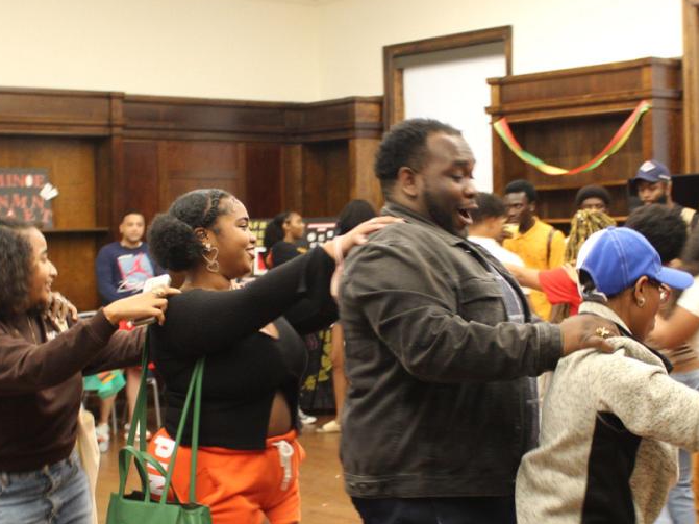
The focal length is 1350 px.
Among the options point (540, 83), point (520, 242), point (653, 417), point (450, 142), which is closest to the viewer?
point (653, 417)

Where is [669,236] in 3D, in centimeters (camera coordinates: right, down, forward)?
(119, -9, 498)

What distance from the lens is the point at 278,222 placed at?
9701 mm

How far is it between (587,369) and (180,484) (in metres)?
1.05

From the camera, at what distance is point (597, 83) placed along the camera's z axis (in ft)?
33.1

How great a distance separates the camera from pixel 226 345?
2939mm

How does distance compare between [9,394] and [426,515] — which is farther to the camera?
[9,394]

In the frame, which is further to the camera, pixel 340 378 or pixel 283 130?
pixel 283 130

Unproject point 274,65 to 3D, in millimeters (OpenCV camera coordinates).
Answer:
(-709, -1865, 12805)

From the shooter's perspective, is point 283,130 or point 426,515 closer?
point 426,515

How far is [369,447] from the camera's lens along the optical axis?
8.64ft

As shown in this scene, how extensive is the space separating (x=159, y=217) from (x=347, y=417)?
2.16ft

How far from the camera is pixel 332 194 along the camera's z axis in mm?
12756

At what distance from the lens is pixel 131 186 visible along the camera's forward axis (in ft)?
38.2

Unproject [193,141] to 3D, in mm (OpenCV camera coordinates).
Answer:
(-1397, -1081, 12092)

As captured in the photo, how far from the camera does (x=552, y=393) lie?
2.46 meters

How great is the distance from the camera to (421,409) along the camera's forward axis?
2598 millimetres

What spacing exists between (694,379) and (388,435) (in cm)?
260

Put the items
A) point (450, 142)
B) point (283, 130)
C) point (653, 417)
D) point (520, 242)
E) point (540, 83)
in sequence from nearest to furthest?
point (653, 417) < point (450, 142) < point (520, 242) < point (540, 83) < point (283, 130)

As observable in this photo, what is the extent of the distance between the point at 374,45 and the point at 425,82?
28.2 inches

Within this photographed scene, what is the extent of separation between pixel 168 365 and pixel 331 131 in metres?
9.51

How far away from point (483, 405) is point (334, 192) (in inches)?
400

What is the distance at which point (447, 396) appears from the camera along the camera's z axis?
2602 millimetres
